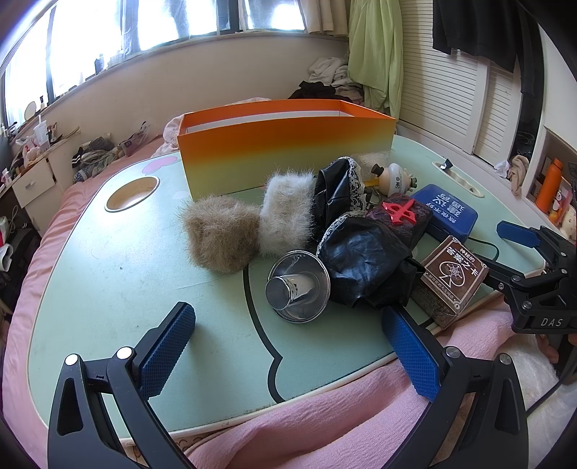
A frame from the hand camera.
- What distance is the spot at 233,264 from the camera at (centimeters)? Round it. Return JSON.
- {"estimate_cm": 13}
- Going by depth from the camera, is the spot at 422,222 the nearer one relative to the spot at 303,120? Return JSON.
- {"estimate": true}
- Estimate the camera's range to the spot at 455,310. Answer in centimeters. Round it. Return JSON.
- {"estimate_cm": 9}
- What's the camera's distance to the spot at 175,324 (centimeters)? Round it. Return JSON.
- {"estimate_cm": 8}
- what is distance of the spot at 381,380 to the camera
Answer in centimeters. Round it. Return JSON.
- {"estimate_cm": 9}
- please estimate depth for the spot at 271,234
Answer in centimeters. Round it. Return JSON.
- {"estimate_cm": 13}
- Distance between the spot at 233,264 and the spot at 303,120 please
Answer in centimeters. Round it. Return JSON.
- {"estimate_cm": 14}
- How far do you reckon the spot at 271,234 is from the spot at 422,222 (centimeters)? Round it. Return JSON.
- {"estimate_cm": 10}
